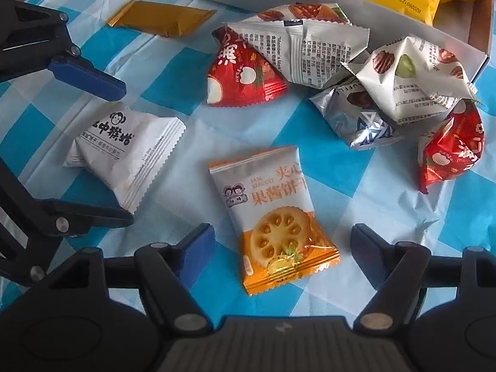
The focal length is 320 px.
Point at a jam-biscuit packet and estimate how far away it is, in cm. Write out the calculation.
Pixel: (263, 189)
Edge pixels: (257, 153), (294, 279)
Apparent span = √((294 − 257)² + (279 − 153)²) = 131 px
Physical span ≈ 6.9 cm
Distance = focal length × physical span ÷ apparent span = 320 × 6.9 ÷ 131 = 16.9 cm
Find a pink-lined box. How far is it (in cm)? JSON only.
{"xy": [462, 26], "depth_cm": 24.3}
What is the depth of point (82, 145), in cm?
17.2
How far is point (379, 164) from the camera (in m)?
0.18
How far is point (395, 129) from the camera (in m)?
0.18
